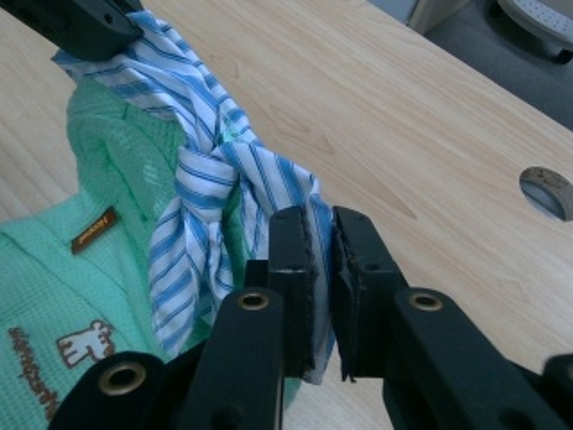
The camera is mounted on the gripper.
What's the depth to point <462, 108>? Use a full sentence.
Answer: The distance between the lens and point <462, 108> is 0.328 meters.
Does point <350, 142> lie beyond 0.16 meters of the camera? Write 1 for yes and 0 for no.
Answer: 1
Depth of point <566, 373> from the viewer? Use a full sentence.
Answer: In this image, the depth of point <566, 373> is roughly 0.056 meters.
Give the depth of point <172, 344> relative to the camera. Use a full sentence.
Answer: Measured from the camera, point <172, 344> is 0.110 meters away.
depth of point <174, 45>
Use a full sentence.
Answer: In this image, the depth of point <174, 45> is roughly 0.124 meters.
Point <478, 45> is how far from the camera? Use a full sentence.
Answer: Point <478, 45> lies at roughly 1.397 meters from the camera.
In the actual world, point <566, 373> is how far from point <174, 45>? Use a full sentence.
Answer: In the real scene, point <566, 373> and point <174, 45> are separated by 0.128 meters, point to point.
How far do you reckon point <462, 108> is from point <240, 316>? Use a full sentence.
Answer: distance from point <462, 108> to point <240, 316> is roughly 0.324 meters
